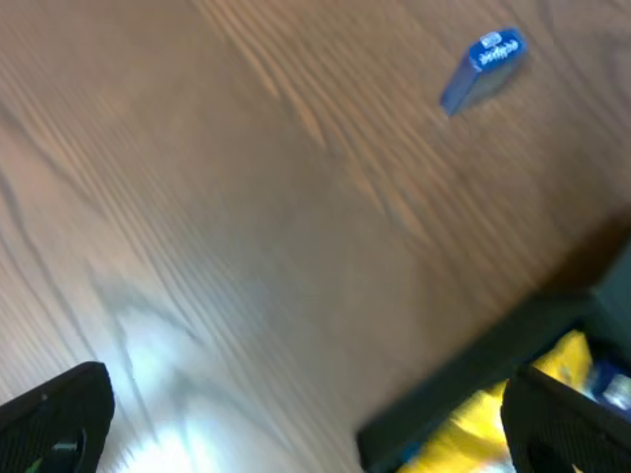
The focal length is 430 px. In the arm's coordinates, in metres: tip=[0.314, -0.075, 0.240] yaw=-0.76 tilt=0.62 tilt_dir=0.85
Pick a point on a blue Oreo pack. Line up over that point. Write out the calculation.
Blue Oreo pack: at (492, 59)
Spot straight below the gripper: (309, 329)
Error right in the picture ≈ 0.125 m
Error up in the picture ≈ 0.189 m
Picture right, in the arm's axes = (cos(yaw), sin(yaw)) = (cos(-0.76), sin(-0.76)) = (0.725, -0.689)
Picture up, in the arm's axes = (-sin(yaw), cos(yaw)) = (0.689, 0.725)
Move = error right · picture right + error up · picture up = 0.125 · (0.725, -0.689) + 0.189 · (0.689, 0.725) = (0.221, 0.051) m
Target = tip + move = (0.314, -0.075) + (0.221, 0.051) = (0.535, -0.024) m
Distance to move = √(0.221² + 0.051²) = 0.227 m
Lined up before the move (within 0.02 m)? 0.227 ≥ 0.02, so no
